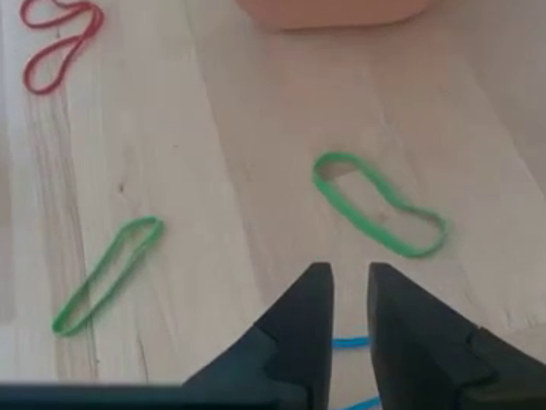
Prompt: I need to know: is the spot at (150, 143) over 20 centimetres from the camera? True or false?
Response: True

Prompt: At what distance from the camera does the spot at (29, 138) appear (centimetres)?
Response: About 33.4 centimetres

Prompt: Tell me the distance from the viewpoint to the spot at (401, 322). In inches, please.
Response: About 3.2 inches

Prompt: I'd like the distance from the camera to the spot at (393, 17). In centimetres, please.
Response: About 26.9 centimetres

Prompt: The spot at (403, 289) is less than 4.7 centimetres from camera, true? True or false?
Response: False

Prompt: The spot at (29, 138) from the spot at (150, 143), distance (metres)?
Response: About 0.092 metres

